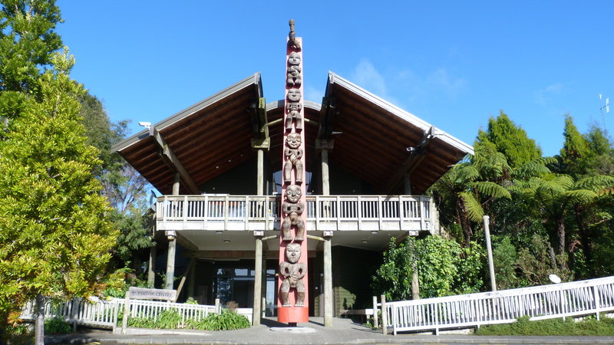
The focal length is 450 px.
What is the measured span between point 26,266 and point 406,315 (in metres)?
9.40

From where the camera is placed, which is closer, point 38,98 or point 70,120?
point 70,120

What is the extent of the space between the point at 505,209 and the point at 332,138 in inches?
336

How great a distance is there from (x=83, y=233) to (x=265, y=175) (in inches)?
469

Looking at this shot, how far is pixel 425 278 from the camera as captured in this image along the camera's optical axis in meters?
15.1

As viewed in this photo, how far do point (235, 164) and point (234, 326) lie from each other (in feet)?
29.7

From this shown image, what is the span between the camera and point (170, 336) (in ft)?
38.6

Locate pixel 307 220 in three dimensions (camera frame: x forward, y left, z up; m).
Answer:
(15.80, -0.01, -1.68)

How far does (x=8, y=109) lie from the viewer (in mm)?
14148

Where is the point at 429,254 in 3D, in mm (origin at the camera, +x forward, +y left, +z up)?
(15164, -4107, -2768)

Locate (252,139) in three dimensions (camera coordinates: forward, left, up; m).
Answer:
(17.77, 2.13, 1.28)

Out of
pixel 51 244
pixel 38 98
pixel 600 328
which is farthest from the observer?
pixel 38 98

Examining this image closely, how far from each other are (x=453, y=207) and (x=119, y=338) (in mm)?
15917

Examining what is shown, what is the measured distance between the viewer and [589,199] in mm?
17453

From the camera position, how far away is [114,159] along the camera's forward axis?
2859cm

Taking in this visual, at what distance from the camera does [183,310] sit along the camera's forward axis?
13.5 m

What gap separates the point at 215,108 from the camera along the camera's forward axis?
1623cm

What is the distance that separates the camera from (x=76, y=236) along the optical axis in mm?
9078

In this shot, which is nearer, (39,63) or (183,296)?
(39,63)

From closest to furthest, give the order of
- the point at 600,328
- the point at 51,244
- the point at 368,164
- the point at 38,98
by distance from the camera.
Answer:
1. the point at 51,244
2. the point at 600,328
3. the point at 38,98
4. the point at 368,164

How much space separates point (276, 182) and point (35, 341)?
43.0ft

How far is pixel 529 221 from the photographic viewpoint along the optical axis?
63.1 feet

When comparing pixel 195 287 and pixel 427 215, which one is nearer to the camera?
pixel 427 215
